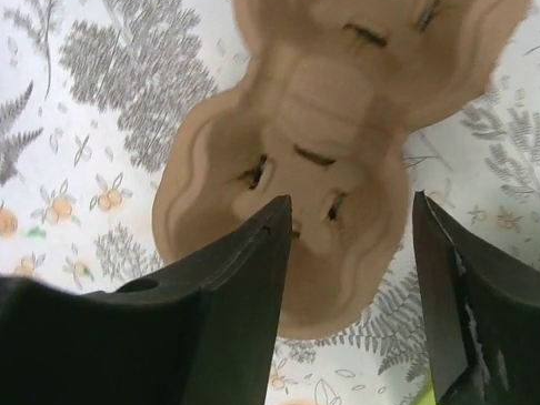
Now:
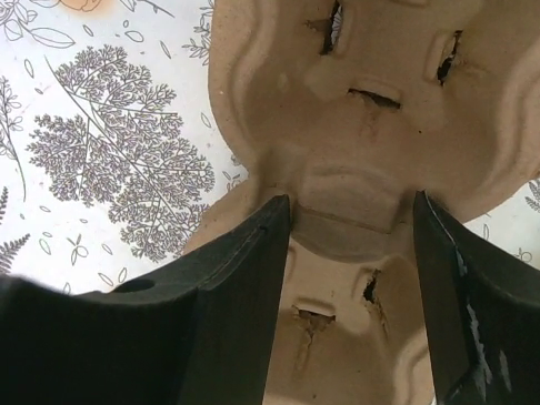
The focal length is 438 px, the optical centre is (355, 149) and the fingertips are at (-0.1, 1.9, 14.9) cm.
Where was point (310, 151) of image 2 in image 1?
[305, 52]
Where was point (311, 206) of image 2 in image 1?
[296, 92]
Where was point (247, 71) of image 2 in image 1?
out of view
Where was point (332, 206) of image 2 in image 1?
[314, 93]
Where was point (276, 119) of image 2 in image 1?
[283, 23]
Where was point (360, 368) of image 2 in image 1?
[315, 279]
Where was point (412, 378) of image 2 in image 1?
[357, 274]
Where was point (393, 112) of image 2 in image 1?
[379, 48]
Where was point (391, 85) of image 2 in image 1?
[381, 25]
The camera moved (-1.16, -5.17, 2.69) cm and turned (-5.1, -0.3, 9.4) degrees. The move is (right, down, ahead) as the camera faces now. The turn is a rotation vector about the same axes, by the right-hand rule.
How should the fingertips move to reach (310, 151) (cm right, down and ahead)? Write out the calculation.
In image 1: (305, 52)
Lens distortion: small
Corrected for the turn = (305, 52) rotated by (5.1, 0.3, -9.4) degrees = (287, 20)
Disparity in y = 20 - 151 = -131 px
Pixels from centre = 20 - 149 = -129 px
Depth = (focal length * move down - pixels from centre * move ahead) / disparity = (438 * (-5.17) - (-129) * 2.69) / (-131) = (-2264.46 - (-347.01)) / (-131) = -1917.45 / (-131) = 14.6 cm
Right of the camera = (x - centre x) * depth / focal length = (310 - 355) * 14.6 / 438 = -1.5 cm
Down from the camera = (y - centre y) * depth / focal length = (151 - 149) * 14.6 / 438 = 0.1 cm
From the fingertips = (right, down, depth) - fingertips = (-1.5, 0.1, 14.6) - (-0.1, 1.9, 14.9) = (-1.4, -1.8, -0.3) cm
Is that point where the fingertips would close? maybe
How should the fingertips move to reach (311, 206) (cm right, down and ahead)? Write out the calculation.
In image 1: (296, 92)
Lens distortion: small
Corrected for the turn = (296, 92) rotated by (5.1, 0.3, -9.4) degrees = (286, 62)
Disparity in y = 62 - 206 = -144 px
Pixels from centre = 62 - 149 = -87 px
Depth = (focal length * move down - pixels from centre * move ahead) / disparity = (438 * (-5.17) - (-87) * 2.69) / (-144) = (-2264.46 - (-234.03)) / (-144) = -2030.43 / (-144) = 14.1 cm
Right of the camera = (x - centre x) * depth / focal length = (311 - 355) * 14.1 / 438 = -1.4 cm
Down from the camera = (y - centre y) * depth / focal length = (206 - 149) * 14.1 / 438 = 1.8 cm
From the fingertips = (right, down, depth) - fingertips = (-1.4, 1.8, 14.1) - (-0.1, 1.9, 14.9) = (-1.3, -0.1, -0.8) cm
Is that point where the fingertips would close? yes
